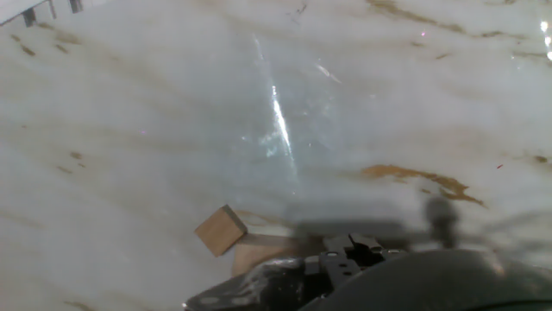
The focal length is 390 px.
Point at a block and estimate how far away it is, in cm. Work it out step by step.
Position in the image: (221, 230)
Opposite edges: (209, 217), (233, 244)
Size in the image = √((233 − 209)² + (244 − 217)²) = 36 px
True size ≈ 3.0 cm
Depth = focal length × true size / size in the image = 390 × 3.0 / 36 = 32.5 cm
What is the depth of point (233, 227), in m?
0.324
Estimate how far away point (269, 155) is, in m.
0.352
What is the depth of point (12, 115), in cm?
35.8
